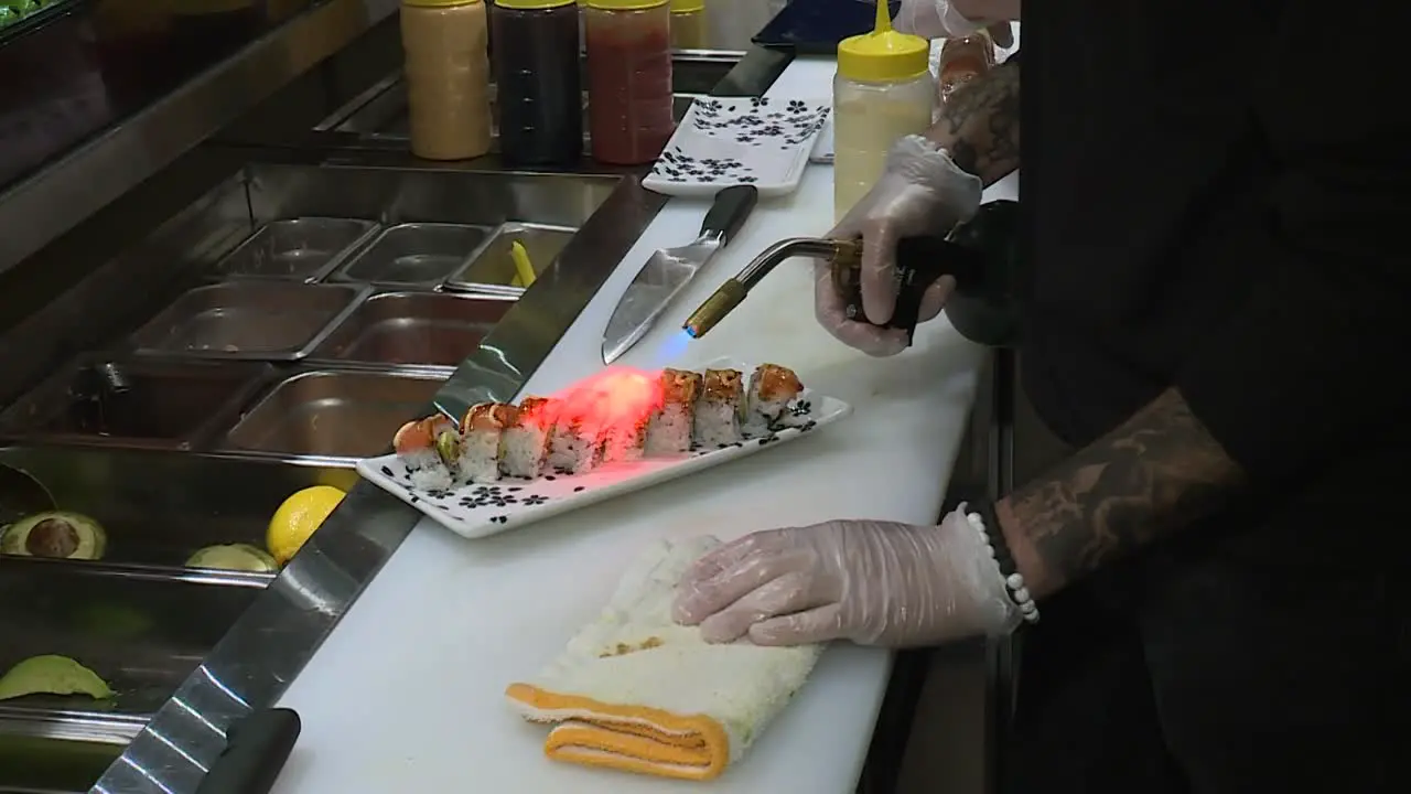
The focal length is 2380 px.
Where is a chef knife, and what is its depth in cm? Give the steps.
Location: (675, 271)
Edge pixels: (603, 362), (752, 185)
Span in the image = √((752 - 603)² + (362 - 185)²) = 231 px
Real span ≈ 17.0 cm
Depth = focal length · real span / span in the image = 2380 · 17.0 / 231 = 175.2 cm
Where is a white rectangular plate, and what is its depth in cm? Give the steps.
Location: (590, 486)
Edge pixels: (378, 486), (848, 410)
Span in the image = √((848 - 378)² + (486 - 410)²) = 476 px
Real span ≈ 29.2 cm
Depth = focal length · real span / span in the image = 2380 · 29.2 / 476 = 146.0 cm
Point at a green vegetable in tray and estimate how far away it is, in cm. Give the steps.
Location: (235, 558)
Edge pixels: (186, 559), (278, 564)
Span in the image = √((278 - 186)² + (564 - 559)²) = 92 px
Real span ≈ 6.0 cm
Depth = focal length · real span / span in the image = 2380 · 6.0 / 92 = 155.2 cm
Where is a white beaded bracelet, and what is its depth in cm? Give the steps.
Location: (1003, 561)
Edge pixels: (966, 505), (1036, 622)
Span in the image = √((1036 - 966)² + (622 - 505)²) = 136 px
Real span ≈ 7.9 cm
Depth = focal length · real span / span in the image = 2380 · 7.9 / 136 = 138.2 cm
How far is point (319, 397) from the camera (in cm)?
175.1
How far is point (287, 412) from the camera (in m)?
1.737
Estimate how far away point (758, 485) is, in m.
1.499
